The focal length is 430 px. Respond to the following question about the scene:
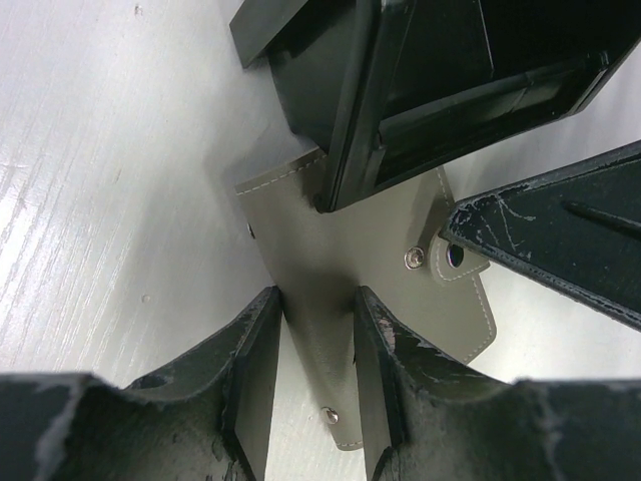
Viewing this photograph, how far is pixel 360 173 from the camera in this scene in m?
0.12

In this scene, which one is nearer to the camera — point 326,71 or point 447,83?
point 326,71

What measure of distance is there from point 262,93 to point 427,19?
0.07 metres

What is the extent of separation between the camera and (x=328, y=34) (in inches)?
3.95

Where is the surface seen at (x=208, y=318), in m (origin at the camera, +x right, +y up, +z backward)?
(-0.036, -0.025, -0.140)

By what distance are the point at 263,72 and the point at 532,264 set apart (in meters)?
0.10

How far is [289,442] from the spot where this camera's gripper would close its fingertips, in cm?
5.5

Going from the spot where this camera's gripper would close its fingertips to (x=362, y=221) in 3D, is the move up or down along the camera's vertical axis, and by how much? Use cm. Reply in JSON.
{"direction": "up", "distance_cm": 2.5}

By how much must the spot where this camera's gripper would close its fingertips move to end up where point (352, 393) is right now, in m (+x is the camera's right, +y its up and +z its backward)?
(0.013, -0.034, -0.002)

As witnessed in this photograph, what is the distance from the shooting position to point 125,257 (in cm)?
12.9

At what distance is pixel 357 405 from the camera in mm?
152

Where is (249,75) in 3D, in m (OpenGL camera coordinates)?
(-0.023, 0.053, -0.140)

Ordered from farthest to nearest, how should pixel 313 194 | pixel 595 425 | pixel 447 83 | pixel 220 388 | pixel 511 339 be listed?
pixel 511 339, pixel 447 83, pixel 313 194, pixel 220 388, pixel 595 425

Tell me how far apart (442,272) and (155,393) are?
117mm

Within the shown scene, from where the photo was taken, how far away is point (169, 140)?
13.1 cm

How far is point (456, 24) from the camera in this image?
0.524 ft

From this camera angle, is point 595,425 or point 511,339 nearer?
point 595,425

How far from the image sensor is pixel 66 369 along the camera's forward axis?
12.4 cm

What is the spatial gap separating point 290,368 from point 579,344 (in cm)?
15.9

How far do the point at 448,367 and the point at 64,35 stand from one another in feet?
0.42

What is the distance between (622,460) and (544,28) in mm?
160

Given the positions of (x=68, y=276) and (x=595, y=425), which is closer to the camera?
(x=595, y=425)

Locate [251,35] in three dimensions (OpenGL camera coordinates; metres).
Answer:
(-0.020, 0.059, -0.124)

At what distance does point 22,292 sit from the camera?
11.8 cm

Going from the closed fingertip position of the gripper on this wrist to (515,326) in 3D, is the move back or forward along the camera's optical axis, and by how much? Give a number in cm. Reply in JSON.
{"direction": "forward", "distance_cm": 5.1}

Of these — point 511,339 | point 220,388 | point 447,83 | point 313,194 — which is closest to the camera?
point 220,388

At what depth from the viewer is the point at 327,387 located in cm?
14.9
